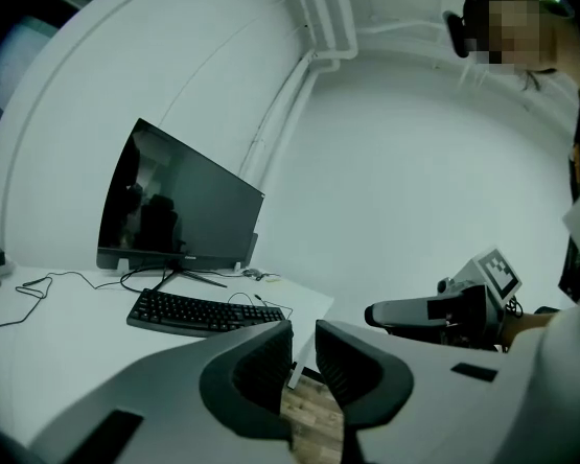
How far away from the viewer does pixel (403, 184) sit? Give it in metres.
about 0.928 m
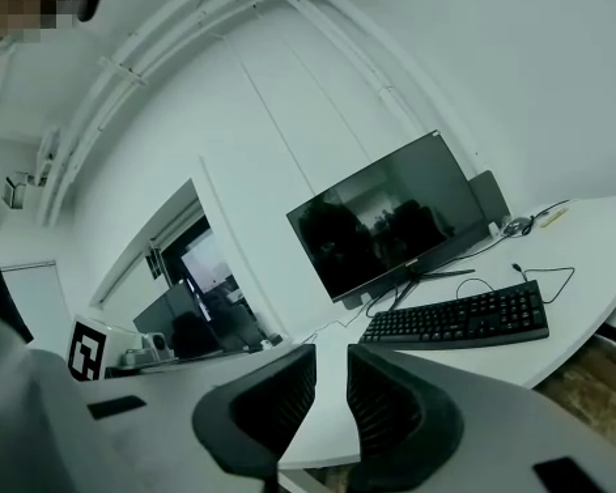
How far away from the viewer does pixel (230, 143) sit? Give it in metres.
about 1.027 m
